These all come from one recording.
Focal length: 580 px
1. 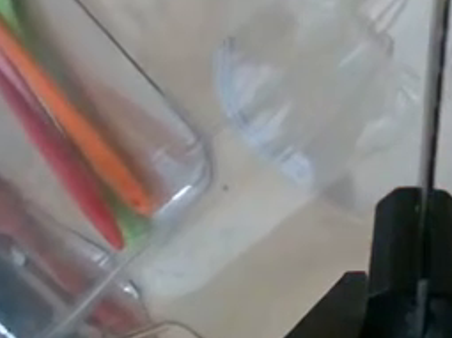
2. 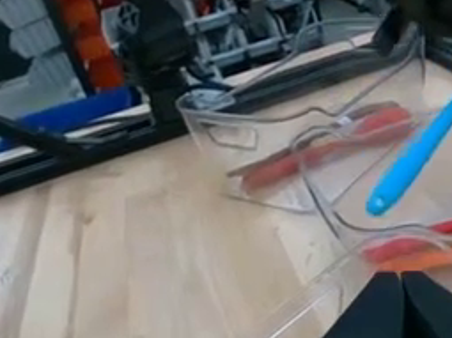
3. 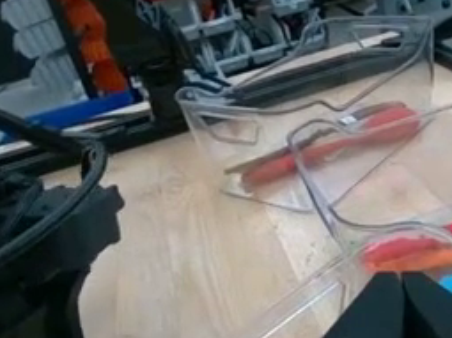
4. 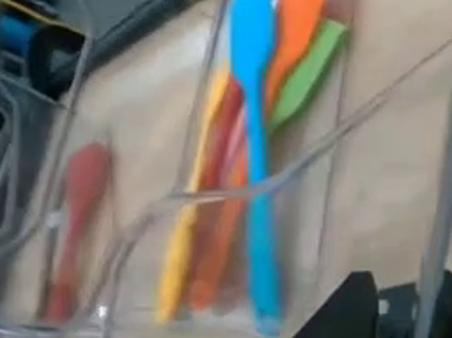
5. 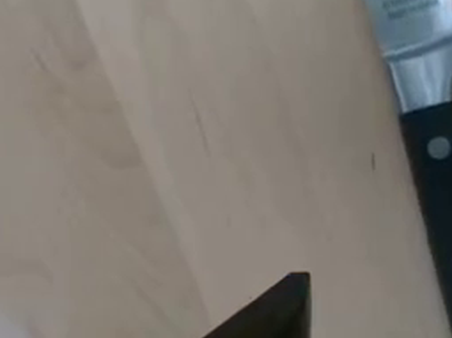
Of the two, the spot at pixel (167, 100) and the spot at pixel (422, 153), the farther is the spot at pixel (167, 100).
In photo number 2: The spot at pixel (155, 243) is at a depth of 57.8 cm.
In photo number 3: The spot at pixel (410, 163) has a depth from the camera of 53.7 cm.
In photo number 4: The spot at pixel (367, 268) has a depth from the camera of 24.4 cm.
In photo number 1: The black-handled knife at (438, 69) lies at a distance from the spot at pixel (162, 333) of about 37.2 cm.
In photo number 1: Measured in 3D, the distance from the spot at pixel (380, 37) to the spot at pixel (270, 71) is 5.0 cm.
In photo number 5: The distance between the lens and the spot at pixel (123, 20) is 17.2 cm.
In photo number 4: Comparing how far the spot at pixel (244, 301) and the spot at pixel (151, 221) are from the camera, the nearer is the spot at pixel (244, 301).
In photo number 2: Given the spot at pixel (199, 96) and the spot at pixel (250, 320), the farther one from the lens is the spot at pixel (199, 96).
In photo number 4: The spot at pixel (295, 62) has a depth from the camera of 32.1 cm.
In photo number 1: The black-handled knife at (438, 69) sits 14.2 cm from the camera.
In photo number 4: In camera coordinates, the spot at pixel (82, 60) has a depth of 66.2 cm.
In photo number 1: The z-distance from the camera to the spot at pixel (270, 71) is 19.8 cm.
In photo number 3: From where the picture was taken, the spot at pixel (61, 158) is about 77.1 cm away.
